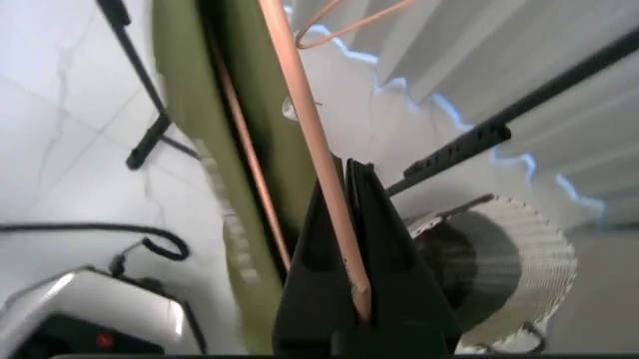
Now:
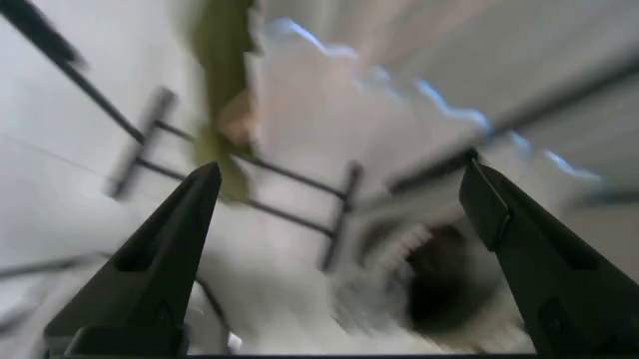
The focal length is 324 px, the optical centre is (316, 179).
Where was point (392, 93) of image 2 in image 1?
[410, 102]
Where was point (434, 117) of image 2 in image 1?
[448, 129]
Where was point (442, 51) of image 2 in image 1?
[464, 62]
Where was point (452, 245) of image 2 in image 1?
[458, 252]
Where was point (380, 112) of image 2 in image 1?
[397, 118]
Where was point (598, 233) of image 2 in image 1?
[602, 258]
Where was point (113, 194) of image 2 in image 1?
[130, 164]
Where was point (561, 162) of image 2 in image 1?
[568, 187]
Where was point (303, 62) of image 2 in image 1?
[327, 63]
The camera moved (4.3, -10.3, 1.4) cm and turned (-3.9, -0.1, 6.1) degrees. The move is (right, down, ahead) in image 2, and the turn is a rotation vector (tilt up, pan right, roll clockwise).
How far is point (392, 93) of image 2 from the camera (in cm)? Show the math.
In image 1: (410, 102)
Lens distortion: small
Corrected for the turn = (410, 102) rotated by (3.9, 0.1, -6.1) degrees = (402, 68)
Shift in y = 68 - 93 = -25 px
Pixels from centre = 68 - 179 = -111 px
Depth = (focal length · move down - pixels from centre · move ahead) / shift = (324 · (-10.3) - (-111) · 1.4) / (-25) = (-3337.2 - (-155.4)) / (-25) = -3181.8 / (-25) = 127.3 cm
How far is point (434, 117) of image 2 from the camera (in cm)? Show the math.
In image 1: (448, 129)
Lens distortion: small
Corrected for the turn = (448, 129) rotated by (3.9, 0.1, -6.1) degrees = (443, 92)
Shift in y = 92 - 117 = -25 px
Pixels from centre = 92 - 179 = -87 px
Depth = (focal length · move down - pixels from centre · move ahead) / shift = (324 · (-10.3) - (-87) · 1.4) / (-25) = (-3337.2 - (-121.8)) / (-25) = -3215.4 / (-25) = 128.6 cm
